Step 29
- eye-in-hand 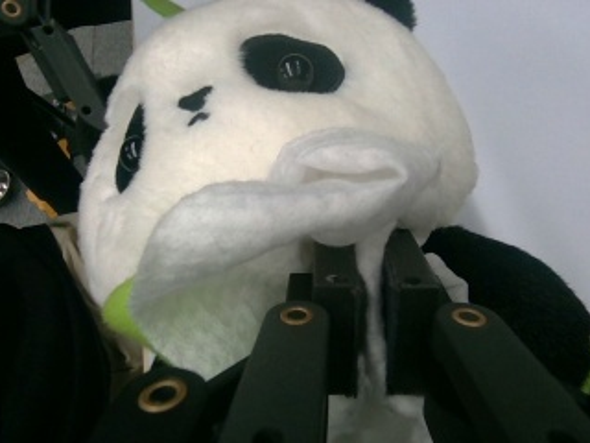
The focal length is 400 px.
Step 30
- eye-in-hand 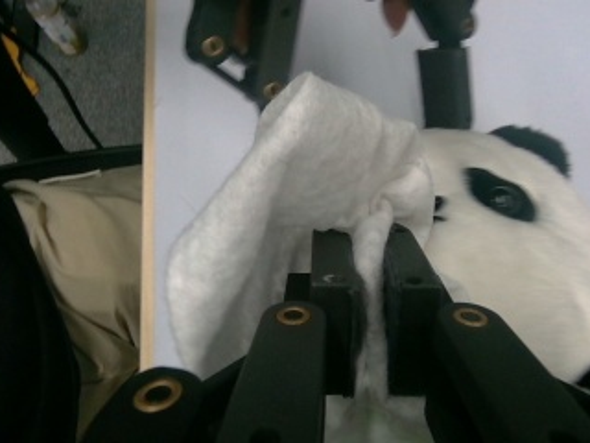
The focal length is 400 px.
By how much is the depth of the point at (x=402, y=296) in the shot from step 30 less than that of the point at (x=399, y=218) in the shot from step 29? 0.025 meters
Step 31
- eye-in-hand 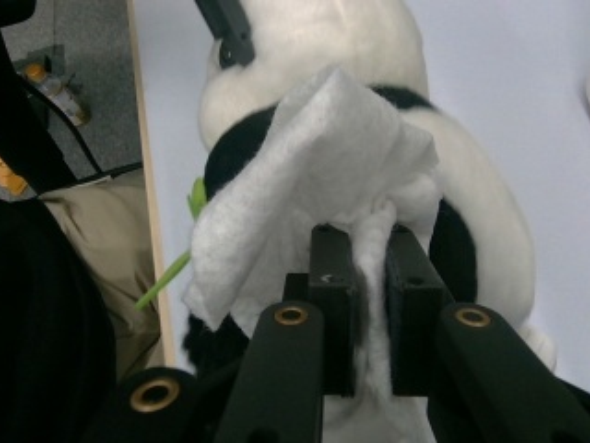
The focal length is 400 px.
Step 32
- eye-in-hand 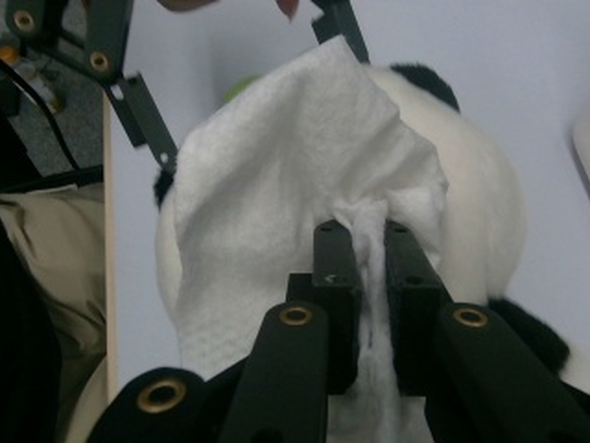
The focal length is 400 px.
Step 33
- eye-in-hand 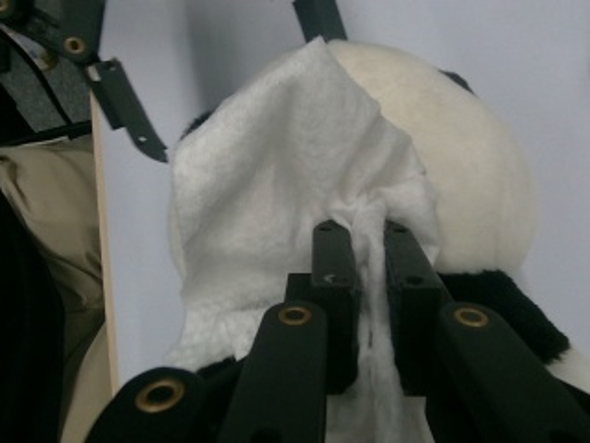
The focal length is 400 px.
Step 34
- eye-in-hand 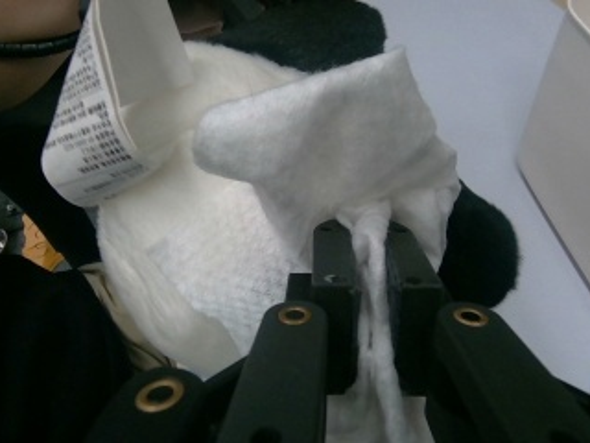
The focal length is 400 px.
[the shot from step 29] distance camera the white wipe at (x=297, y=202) About 0.083 meters
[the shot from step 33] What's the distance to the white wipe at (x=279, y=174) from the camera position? About 0.103 meters
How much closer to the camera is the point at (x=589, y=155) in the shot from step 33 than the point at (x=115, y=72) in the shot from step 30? 0.841 meters
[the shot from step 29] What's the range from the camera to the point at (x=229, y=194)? About 0.083 meters
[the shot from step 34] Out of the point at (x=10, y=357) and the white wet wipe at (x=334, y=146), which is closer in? The white wet wipe at (x=334, y=146)
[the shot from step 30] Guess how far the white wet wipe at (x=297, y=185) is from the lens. About 0.087 meters
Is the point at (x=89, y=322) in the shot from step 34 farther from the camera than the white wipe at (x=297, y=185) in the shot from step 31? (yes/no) Yes
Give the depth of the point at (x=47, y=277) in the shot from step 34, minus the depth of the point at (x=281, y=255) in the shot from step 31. 0.338 meters
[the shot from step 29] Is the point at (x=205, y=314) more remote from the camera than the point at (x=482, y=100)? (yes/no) No
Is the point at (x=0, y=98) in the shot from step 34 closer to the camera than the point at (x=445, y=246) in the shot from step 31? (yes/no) No
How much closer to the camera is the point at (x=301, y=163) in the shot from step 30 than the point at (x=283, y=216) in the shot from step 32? 0.024 meters
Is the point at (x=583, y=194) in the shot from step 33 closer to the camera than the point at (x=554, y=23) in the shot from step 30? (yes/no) Yes
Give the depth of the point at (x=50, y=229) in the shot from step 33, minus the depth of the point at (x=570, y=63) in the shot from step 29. 0.085 meters
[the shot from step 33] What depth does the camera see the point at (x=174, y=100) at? About 0.265 meters
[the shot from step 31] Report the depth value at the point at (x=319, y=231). About 0.098 meters
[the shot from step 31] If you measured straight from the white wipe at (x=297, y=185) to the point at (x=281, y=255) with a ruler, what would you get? About 0.020 meters
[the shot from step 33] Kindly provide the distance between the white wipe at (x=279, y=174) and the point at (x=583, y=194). About 0.213 meters
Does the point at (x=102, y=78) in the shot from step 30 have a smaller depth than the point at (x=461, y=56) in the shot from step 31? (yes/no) No
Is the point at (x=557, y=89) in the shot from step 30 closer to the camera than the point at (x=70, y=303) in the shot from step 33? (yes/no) Yes
